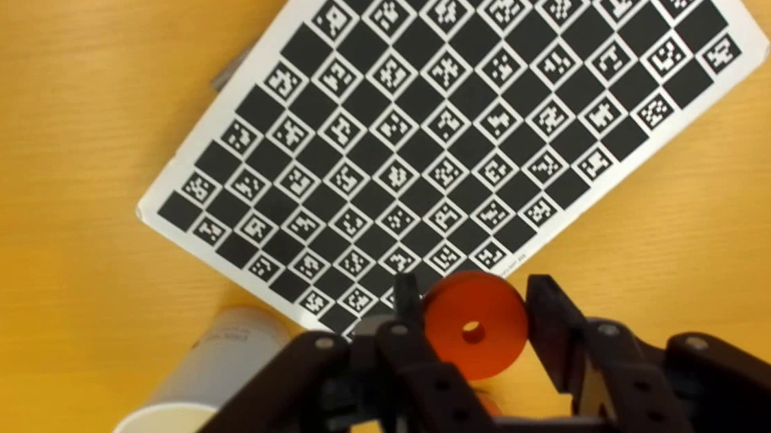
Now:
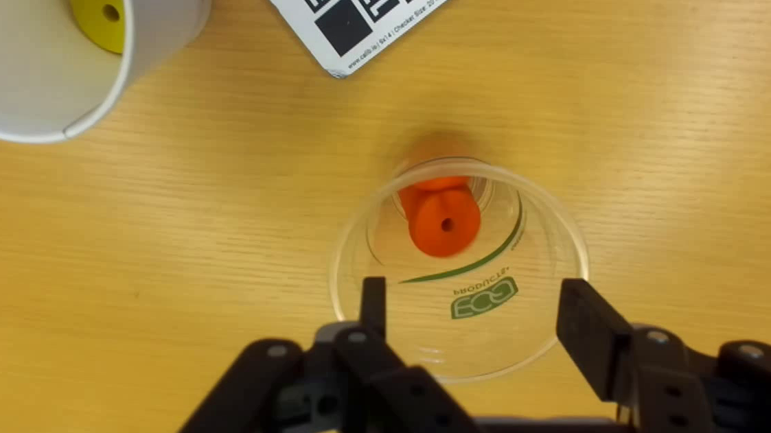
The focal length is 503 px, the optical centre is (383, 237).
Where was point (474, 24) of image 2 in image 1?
hidden
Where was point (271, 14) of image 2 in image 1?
hidden
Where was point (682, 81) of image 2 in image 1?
hidden
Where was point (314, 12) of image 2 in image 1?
hidden
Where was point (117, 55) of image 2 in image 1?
hidden
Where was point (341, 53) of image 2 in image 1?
hidden
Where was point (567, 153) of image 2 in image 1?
hidden
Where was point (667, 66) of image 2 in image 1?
hidden
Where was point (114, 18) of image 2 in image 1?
hidden
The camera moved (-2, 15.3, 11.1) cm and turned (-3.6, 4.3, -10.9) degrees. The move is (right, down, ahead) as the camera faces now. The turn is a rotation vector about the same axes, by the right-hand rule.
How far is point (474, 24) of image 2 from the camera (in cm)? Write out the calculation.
Match in image 1: hidden, so can't triangulate
Depth by eye ≈ 24.3 cm
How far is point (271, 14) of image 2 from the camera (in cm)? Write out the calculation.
Match in image 1: hidden, so can't triangulate
Depth by eye ≈ 24.5 cm
